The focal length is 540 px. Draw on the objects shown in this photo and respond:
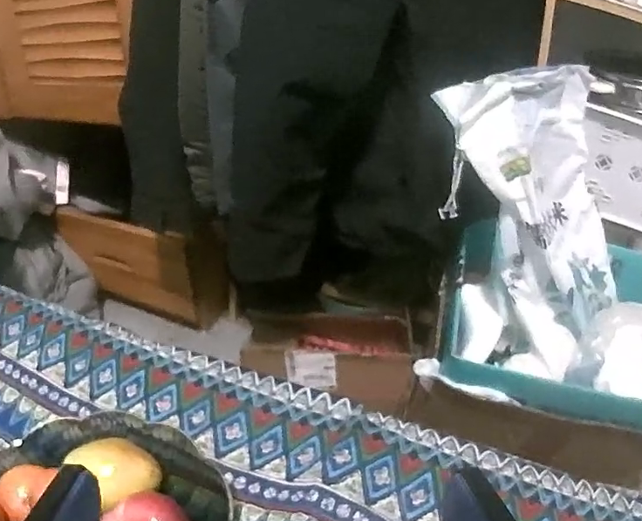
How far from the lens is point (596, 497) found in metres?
0.370

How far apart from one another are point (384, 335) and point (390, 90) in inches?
15.87

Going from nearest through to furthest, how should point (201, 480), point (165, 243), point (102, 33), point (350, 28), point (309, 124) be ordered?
point (201, 480)
point (350, 28)
point (309, 124)
point (102, 33)
point (165, 243)

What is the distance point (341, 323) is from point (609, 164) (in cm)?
49.3

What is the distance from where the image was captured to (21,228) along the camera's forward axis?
2.809ft

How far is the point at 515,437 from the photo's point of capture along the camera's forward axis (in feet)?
1.874

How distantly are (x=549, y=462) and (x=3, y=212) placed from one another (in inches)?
35.96

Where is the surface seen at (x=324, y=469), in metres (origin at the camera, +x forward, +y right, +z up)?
(0.389, 0.004, -0.158)

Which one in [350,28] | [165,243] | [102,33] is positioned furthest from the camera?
[165,243]

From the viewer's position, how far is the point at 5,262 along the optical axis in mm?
863

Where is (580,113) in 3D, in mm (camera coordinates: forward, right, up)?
(586, 315, 186)

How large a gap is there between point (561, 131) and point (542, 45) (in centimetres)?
15.5

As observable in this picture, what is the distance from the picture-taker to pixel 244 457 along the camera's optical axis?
425mm

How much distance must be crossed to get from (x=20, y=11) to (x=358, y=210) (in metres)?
0.648

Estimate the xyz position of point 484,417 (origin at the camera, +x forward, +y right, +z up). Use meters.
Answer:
(0.567, 0.186, -0.171)

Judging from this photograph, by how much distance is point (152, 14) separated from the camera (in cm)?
60.3

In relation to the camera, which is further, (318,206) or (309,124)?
(318,206)

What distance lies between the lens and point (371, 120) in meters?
0.647

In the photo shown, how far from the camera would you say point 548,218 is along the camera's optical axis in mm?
585

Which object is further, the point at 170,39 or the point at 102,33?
the point at 102,33

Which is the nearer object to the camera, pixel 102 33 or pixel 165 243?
pixel 102 33

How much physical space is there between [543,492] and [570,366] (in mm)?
224

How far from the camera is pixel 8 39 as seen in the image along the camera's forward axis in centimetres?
77.3
